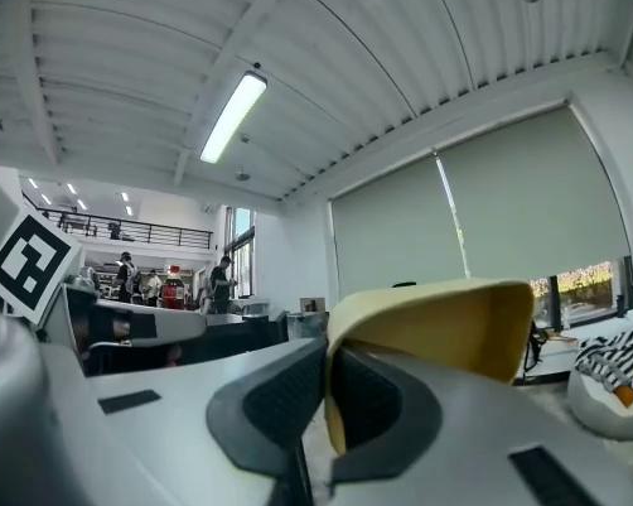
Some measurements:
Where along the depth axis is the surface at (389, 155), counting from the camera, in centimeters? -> roughly 206 cm
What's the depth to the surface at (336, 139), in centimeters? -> roughly 209 cm
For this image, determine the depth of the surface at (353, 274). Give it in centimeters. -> roughly 258 cm
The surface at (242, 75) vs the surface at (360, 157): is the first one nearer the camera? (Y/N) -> Y
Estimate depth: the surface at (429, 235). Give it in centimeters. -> roughly 187 cm
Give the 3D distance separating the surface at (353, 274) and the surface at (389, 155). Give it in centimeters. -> roughly 162 cm
